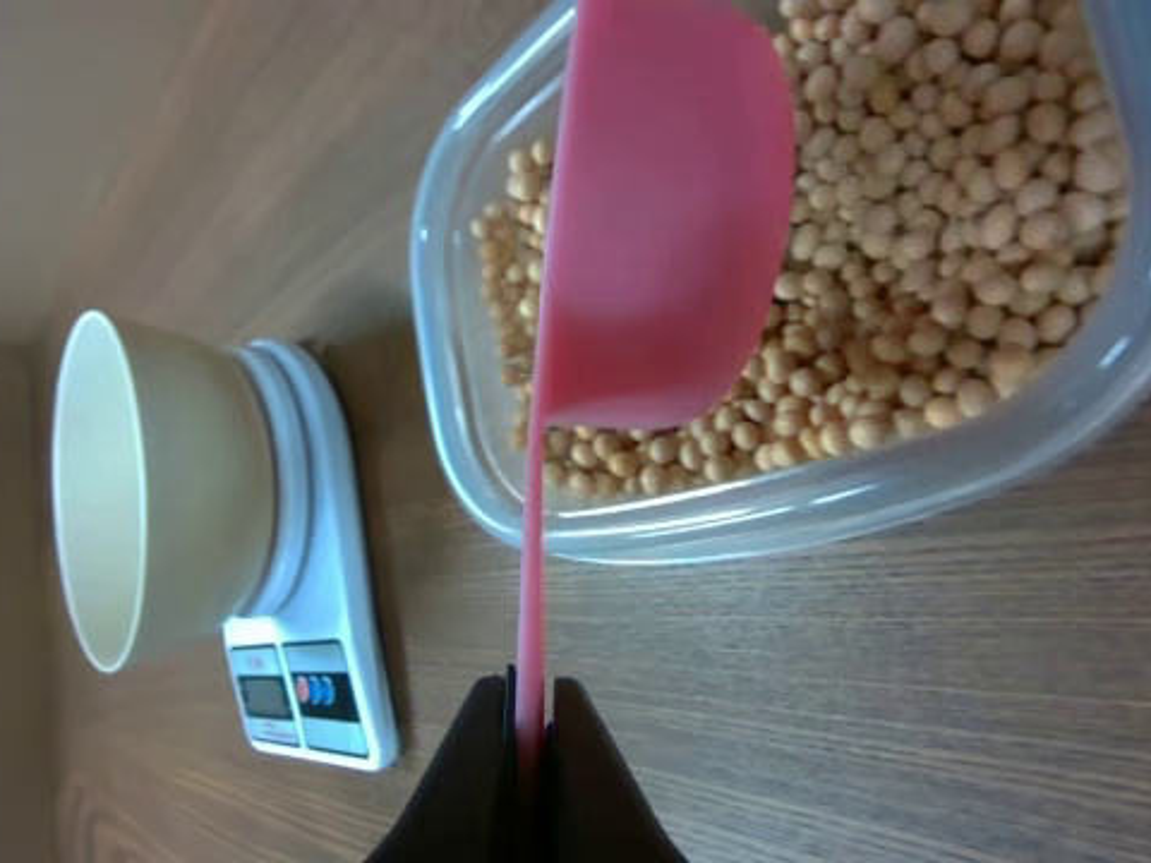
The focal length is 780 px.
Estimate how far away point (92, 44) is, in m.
0.543
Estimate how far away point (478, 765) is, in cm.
6.9
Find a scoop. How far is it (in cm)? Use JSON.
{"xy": [675, 147], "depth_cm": 10.1}
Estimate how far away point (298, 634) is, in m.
0.383
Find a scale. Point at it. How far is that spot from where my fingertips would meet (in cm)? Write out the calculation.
Where the fingertips would meet: at (530, 715), depth: about 9.5 cm
Scale: at (303, 638), depth: about 38.1 cm
Forward = object depth - fingertip depth = 38.1 - 9.5 = 28.6 cm
Right of the fingertips: about -11.2 cm
Down from the fingertips: about 6.8 cm
Distance = sqrt(forward^2 + right^2 + down^2) = sqrt(28.6^2 + (-11.2)^2 + 6.8^2) = 31.5 cm
